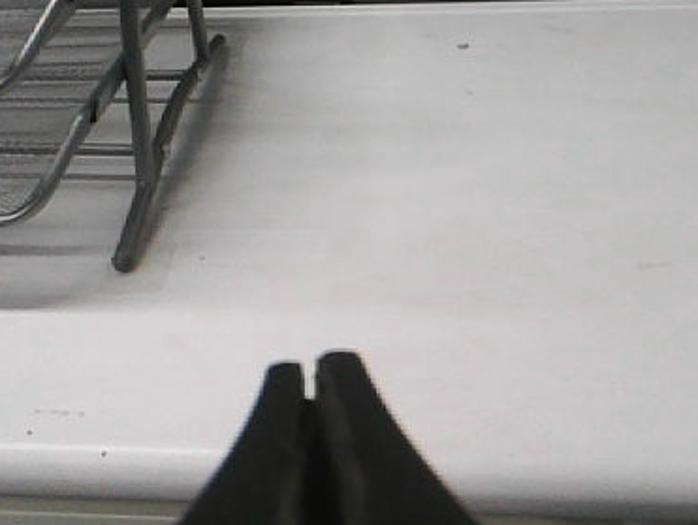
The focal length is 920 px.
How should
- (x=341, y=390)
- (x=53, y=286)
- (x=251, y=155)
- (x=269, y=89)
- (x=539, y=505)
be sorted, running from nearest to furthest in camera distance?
(x=341, y=390), (x=539, y=505), (x=53, y=286), (x=251, y=155), (x=269, y=89)

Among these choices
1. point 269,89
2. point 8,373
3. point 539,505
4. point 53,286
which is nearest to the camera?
point 539,505

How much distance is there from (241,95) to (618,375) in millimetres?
318

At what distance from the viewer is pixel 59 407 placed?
0.367 m

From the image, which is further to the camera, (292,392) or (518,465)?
(518,465)

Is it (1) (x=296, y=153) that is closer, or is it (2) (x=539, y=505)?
(2) (x=539, y=505)

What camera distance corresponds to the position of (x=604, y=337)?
0.394 meters

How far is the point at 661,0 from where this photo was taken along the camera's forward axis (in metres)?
0.701

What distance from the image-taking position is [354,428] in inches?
3.70

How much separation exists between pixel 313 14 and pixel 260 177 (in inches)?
9.73

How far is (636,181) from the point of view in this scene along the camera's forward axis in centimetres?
49.3

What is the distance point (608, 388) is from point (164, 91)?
33.2 cm

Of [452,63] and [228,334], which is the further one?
[452,63]

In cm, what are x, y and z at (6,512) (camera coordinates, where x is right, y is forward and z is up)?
(-12.9, 35.6, -9.4)

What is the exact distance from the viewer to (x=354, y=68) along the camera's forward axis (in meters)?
0.620

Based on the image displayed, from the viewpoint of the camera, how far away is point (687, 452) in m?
0.344

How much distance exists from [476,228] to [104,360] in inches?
7.45

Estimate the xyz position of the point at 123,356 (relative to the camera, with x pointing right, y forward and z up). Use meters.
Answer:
(-0.095, 0.391, -0.039)

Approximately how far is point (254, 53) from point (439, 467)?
38.9cm

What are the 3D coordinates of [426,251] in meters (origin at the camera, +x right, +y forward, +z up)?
(0.037, 0.445, 0.006)

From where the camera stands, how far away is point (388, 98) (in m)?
0.582

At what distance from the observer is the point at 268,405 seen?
98 mm

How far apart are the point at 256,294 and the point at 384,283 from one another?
0.059m
